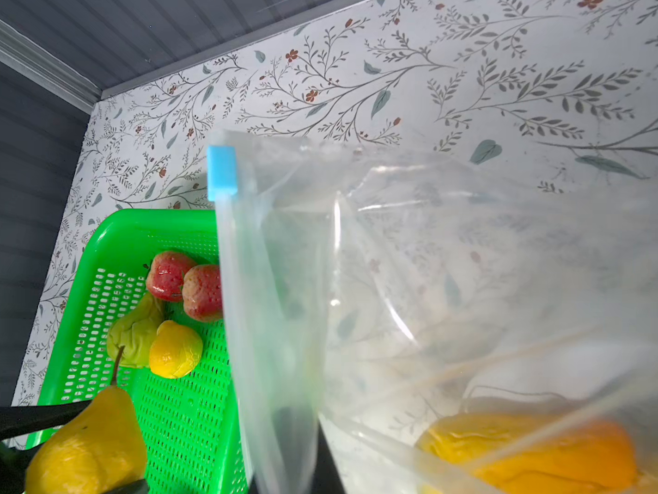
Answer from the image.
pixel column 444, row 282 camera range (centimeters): 27.0
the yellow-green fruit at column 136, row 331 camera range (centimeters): 33.3
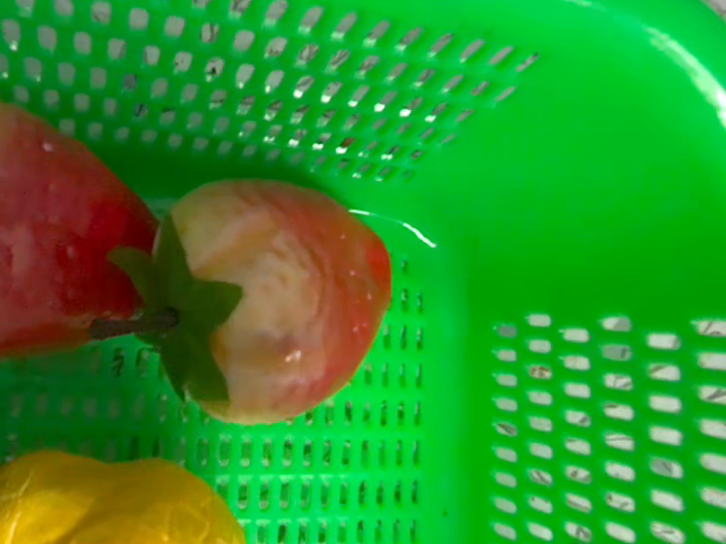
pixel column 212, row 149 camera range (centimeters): 16.8
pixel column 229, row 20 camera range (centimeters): 11.8
